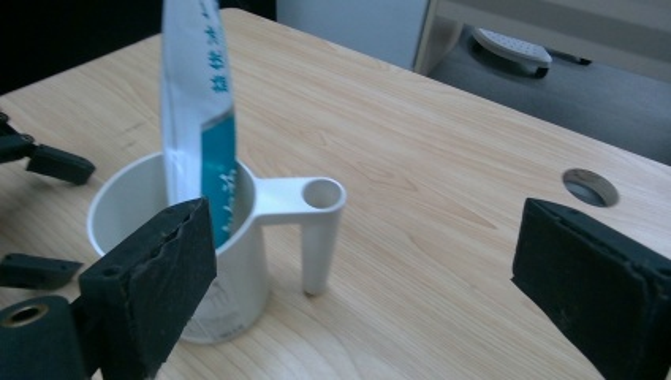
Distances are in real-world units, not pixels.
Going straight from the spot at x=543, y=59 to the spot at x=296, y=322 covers 180 centimetres.
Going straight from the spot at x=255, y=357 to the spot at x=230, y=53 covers 38 centimetres.
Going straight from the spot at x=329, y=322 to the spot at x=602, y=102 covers 184 centimetres.
